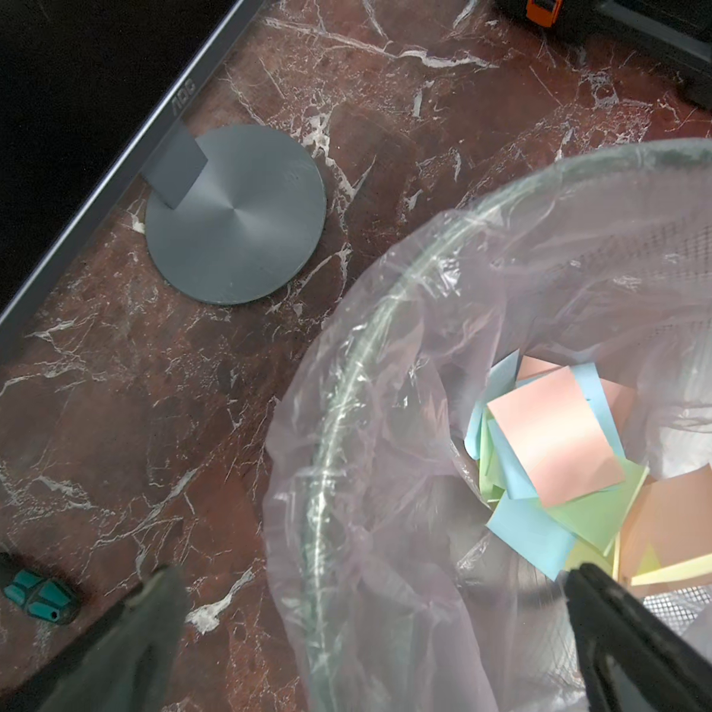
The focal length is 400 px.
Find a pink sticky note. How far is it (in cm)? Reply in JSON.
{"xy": [555, 440], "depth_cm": 26.1}
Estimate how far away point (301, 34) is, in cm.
48.7
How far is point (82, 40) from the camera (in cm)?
19.7
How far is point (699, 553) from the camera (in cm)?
20.2
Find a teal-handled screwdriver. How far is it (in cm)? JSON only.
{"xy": [26, 591], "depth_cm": 34.9}
